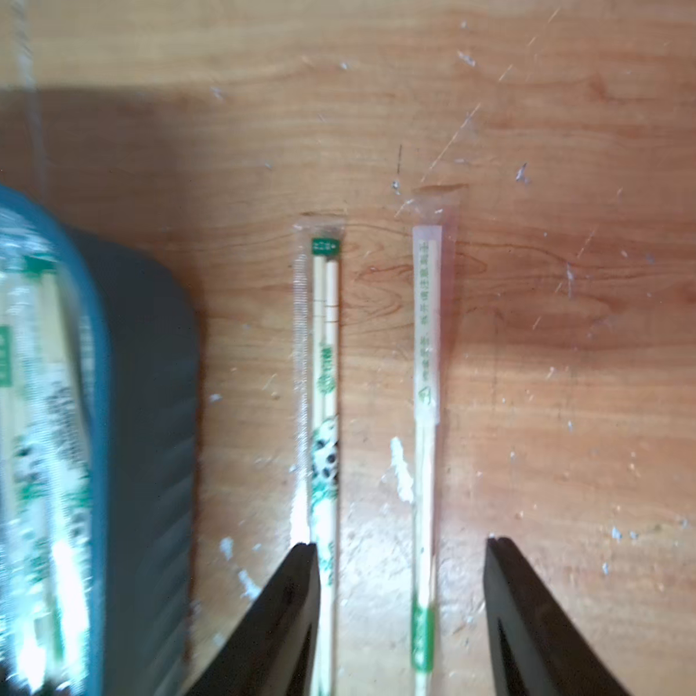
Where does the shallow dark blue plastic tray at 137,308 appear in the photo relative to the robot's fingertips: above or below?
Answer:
Above.
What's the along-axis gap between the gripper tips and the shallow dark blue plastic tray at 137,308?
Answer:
Approximately 59 mm.
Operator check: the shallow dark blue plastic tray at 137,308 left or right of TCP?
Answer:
Left.
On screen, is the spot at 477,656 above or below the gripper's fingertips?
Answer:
Below.
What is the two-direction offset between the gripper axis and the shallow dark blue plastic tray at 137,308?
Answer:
Left by 91 mm, up by 38 mm.
